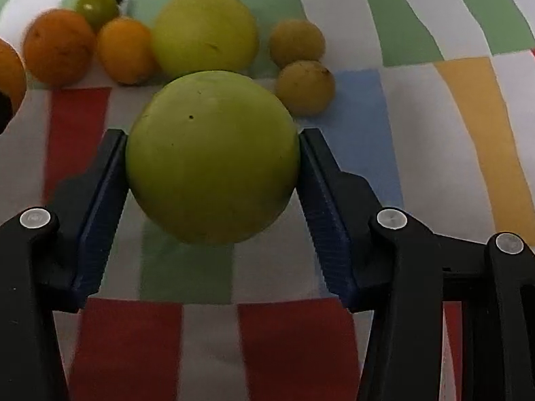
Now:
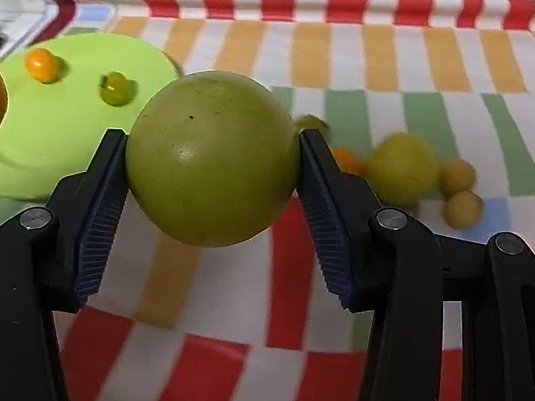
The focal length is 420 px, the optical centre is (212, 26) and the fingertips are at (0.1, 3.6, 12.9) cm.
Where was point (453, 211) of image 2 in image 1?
[293, 87]
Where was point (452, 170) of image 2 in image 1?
[288, 34]
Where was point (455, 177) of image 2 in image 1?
[293, 42]
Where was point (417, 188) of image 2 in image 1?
[218, 59]
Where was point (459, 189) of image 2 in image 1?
[298, 58]
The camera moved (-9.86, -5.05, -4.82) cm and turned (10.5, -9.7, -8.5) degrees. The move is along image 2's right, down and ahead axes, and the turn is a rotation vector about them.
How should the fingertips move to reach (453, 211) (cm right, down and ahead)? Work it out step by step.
Same point in image 1: (293, 87)
Lens distortion: too large to triangulate
Estimated depth ≈ 21.6 cm
Right of the camera ≈ 15.4 cm
Down from the camera ≈ 11.8 cm
From the fingertips = (right, down, depth) - fingertips = (15.4, 11.8, 21.6) - (0.1, 3.6, 12.9) = (15.3, 8.2, 8.7) cm
If I closed now, would that point be between the fingertips? no
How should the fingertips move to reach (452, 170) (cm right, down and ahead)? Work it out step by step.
Same point in image 1: (288, 34)
Lens distortion: too large to triangulate
Estimated depth ≈ 23.8 cm
Right of the camera ≈ 16.2 cm
Down from the camera ≈ 9.7 cm
From the fingertips = (right, down, depth) - fingertips = (16.2, 9.7, 23.8) - (0.1, 3.6, 12.9) = (16.1, 6.1, 10.9) cm
If I closed now, would that point be between the fingertips? no
